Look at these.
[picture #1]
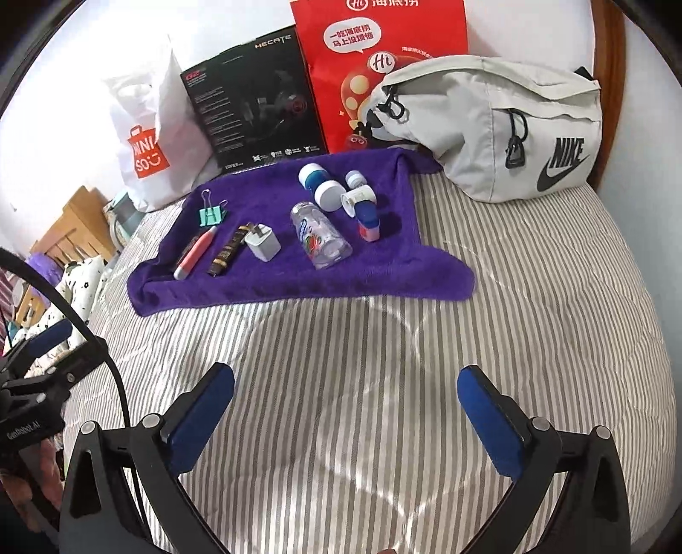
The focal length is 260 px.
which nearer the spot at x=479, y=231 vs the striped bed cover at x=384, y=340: The striped bed cover at x=384, y=340
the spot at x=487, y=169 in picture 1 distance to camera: 23.4 cm
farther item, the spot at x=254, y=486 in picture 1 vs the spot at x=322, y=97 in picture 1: The spot at x=322, y=97 in picture 1
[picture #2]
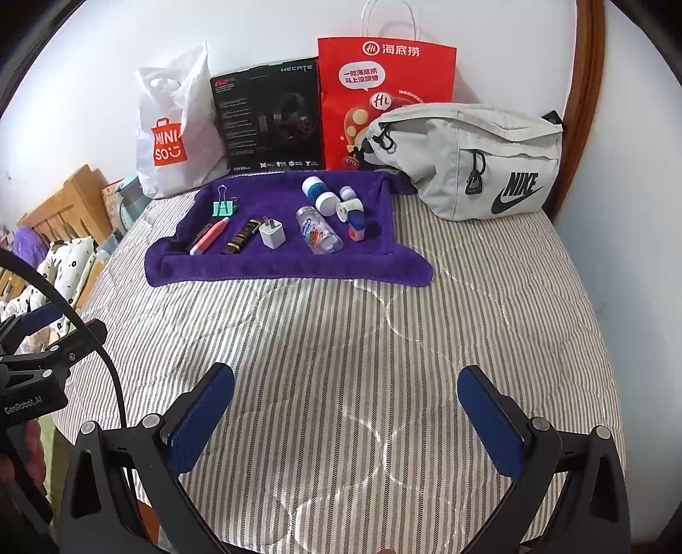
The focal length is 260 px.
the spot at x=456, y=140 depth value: 28.8 cm
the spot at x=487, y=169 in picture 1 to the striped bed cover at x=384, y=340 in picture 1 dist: 21.4 cm
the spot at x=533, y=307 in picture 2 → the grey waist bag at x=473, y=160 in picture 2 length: 21.8 cm
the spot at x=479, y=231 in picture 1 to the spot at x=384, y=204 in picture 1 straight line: 11.4 cm
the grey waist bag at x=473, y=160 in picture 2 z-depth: 30.1 cm
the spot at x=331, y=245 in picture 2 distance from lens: 32.9 cm
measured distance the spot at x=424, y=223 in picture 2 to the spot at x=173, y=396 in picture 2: 41.7 cm
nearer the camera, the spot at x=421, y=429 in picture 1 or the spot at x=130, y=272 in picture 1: The spot at x=421, y=429 in picture 1
